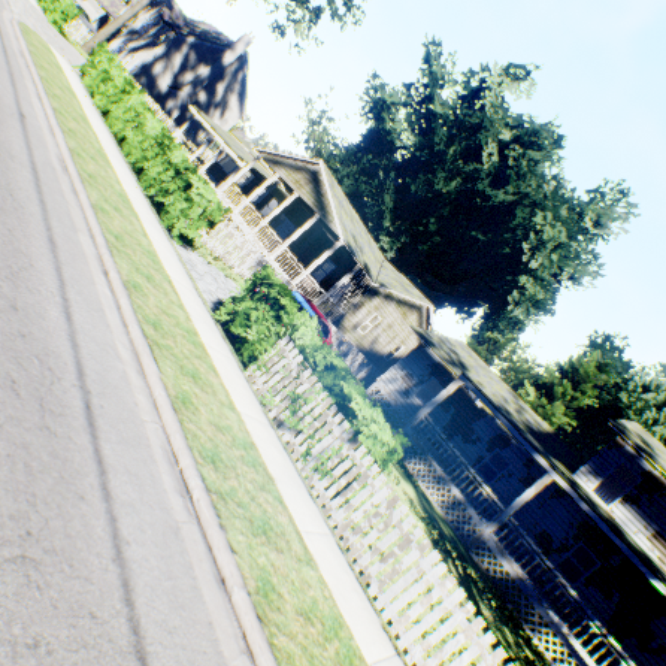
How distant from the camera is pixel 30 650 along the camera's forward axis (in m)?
2.98

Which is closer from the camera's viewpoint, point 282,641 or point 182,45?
point 282,641

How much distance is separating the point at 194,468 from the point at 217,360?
366 centimetres

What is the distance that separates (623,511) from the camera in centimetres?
2131

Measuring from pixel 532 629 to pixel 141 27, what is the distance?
5698 cm

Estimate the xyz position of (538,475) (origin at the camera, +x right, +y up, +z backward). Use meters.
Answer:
(9.64, -6.58, -23.16)

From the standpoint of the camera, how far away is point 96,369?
18.5ft

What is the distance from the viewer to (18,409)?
4.17 metres

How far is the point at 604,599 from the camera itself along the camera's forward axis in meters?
20.5

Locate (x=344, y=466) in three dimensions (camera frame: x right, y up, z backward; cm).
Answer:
(19, -226, -848)

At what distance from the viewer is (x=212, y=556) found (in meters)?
5.11

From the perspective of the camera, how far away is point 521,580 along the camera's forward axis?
1772cm

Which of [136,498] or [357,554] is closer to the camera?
[136,498]

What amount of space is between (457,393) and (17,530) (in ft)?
80.4

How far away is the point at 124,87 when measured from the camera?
18008 millimetres

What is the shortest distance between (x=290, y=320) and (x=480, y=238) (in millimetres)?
48475

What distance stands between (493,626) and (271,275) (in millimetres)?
11037

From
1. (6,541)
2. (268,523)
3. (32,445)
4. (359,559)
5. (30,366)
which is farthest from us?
(359,559)

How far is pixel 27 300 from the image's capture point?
5.39 m

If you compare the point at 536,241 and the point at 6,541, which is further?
the point at 536,241

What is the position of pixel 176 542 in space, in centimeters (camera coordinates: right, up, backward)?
(-150, -198, -479)

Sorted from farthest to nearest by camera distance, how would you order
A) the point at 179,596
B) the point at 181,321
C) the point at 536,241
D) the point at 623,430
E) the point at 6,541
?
the point at 536,241 > the point at 623,430 > the point at 181,321 > the point at 179,596 > the point at 6,541

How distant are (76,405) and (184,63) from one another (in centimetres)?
4799
